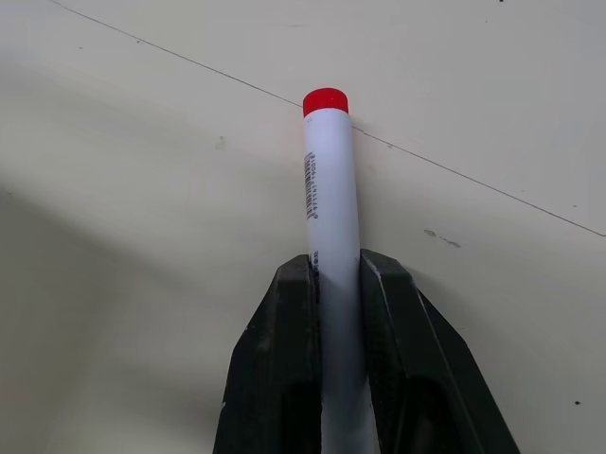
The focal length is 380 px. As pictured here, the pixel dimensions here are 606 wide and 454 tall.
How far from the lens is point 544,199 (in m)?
0.128

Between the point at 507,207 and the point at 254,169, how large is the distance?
0.087 m

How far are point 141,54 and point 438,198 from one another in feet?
0.418

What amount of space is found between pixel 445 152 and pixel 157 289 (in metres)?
0.107

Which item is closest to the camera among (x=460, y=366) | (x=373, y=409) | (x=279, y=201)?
(x=460, y=366)

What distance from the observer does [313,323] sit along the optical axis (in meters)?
0.067

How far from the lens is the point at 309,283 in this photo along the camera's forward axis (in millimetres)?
77

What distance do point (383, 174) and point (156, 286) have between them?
82mm

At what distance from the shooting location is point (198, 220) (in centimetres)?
12.0

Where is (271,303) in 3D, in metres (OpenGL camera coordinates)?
(-0.005, -0.015, -0.073)

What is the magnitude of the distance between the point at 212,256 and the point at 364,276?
0.050m

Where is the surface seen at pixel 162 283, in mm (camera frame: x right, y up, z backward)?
(-41, -16, -112)

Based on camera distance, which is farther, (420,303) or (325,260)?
(325,260)

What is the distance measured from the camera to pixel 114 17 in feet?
0.506

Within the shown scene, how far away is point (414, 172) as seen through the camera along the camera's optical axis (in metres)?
0.128

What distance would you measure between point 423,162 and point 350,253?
5.7cm

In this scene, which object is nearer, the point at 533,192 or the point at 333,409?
the point at 333,409

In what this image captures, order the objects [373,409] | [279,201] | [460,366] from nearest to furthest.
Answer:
[460,366]
[373,409]
[279,201]

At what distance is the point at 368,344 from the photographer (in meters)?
0.080

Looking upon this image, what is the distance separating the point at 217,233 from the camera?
11.9cm

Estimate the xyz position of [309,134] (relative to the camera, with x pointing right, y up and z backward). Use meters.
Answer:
(0.003, 0.027, -0.105)

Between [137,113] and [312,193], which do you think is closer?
[312,193]

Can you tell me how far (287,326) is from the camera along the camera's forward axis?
6.6 centimetres
